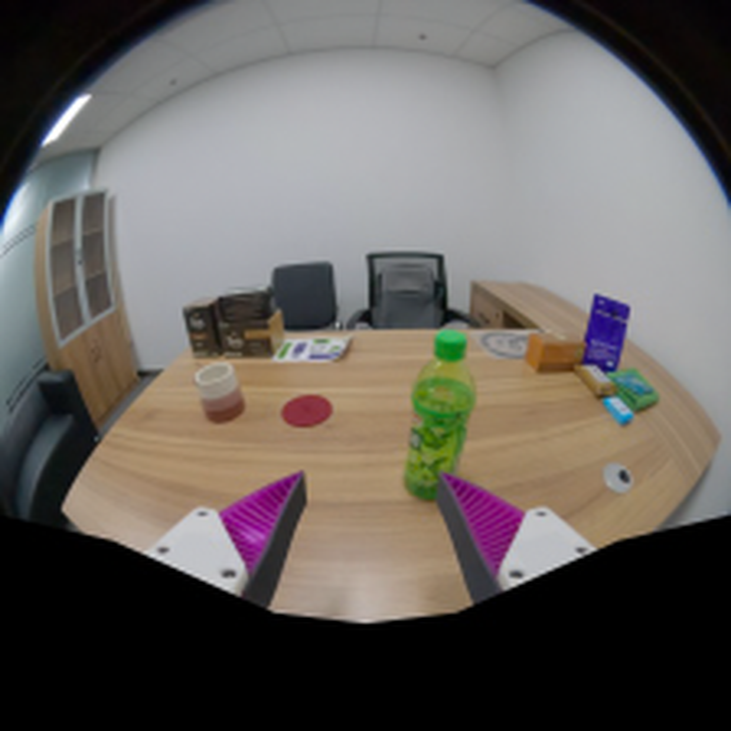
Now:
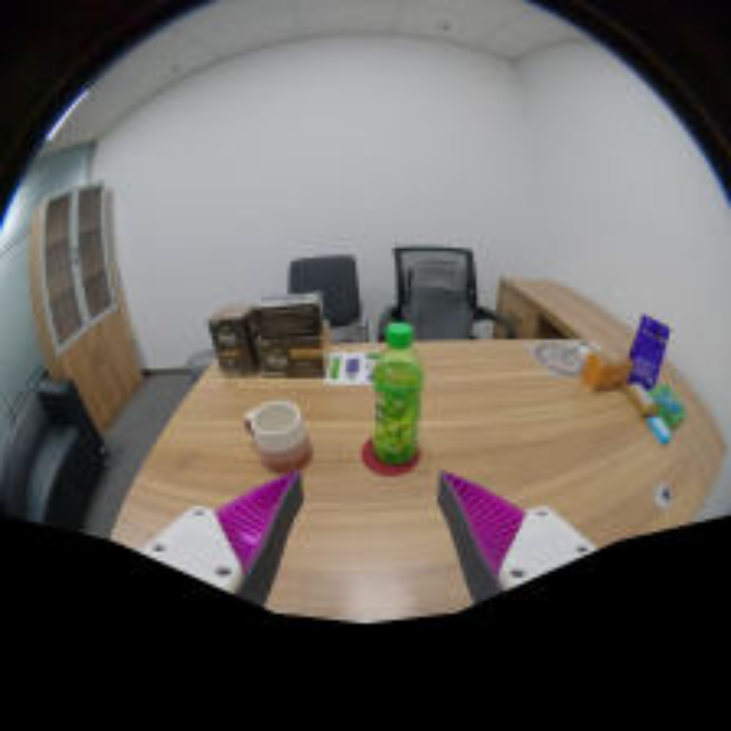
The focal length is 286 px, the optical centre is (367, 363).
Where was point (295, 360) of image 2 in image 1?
[249, 341]
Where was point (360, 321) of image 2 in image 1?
[335, 323]
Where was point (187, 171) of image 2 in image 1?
[183, 182]
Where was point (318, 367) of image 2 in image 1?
[266, 346]
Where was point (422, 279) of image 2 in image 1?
[391, 281]
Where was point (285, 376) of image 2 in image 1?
[242, 356]
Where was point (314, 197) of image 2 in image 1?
[298, 208]
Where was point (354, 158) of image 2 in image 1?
[334, 170]
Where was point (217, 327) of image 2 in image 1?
[189, 313]
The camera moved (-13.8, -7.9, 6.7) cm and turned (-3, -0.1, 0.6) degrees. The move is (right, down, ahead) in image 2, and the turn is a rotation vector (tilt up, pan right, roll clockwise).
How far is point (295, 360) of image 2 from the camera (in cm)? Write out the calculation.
Same point in image 1: (249, 341)
Lens distortion: too large to triangulate
Depth by eye ~ 58.6 cm
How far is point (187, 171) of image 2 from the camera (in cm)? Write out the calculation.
Same point in image 1: (183, 182)
Lens distortion: too large to triangulate
Depth by eye ~ 128.5 cm
